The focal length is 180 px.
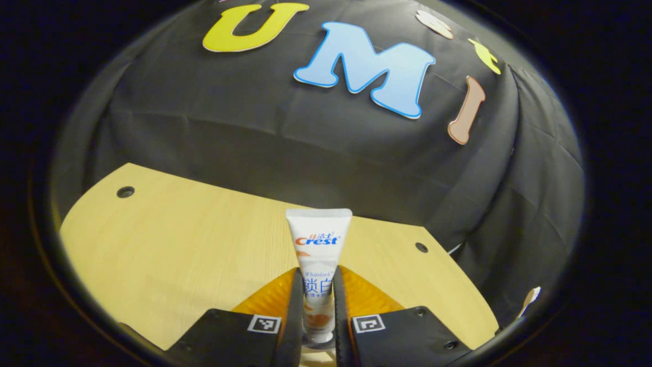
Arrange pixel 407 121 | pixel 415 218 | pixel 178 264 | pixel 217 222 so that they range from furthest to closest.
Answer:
pixel 415 218
pixel 407 121
pixel 217 222
pixel 178 264

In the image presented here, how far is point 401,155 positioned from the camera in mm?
504

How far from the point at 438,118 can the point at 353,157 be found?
324mm

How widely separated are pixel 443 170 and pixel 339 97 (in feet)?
1.41

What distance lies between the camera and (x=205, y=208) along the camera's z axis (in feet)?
1.16

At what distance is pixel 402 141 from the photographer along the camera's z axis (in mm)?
480

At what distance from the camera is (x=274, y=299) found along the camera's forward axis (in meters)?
0.08

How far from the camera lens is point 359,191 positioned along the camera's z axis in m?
0.55

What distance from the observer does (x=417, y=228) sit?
2.067 ft

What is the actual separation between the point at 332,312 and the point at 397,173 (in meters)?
0.51

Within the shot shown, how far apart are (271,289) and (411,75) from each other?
1.958 feet

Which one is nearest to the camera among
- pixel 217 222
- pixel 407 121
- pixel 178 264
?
pixel 178 264

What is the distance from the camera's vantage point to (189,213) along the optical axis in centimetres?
31.2

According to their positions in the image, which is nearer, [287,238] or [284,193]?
[287,238]

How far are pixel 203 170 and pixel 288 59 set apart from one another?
424 mm

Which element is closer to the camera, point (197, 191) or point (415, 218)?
point (197, 191)

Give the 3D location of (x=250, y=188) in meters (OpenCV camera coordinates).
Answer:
(-0.223, 0.014, 0.496)

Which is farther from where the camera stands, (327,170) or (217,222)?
(327,170)

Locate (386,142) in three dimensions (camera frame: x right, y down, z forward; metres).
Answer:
(0.174, -0.134, 0.479)

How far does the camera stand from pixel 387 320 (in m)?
0.06

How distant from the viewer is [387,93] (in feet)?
1.35

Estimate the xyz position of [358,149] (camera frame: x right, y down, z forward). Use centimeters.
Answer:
(9.0, -10.8, 48.2)

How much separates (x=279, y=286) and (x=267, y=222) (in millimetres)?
320
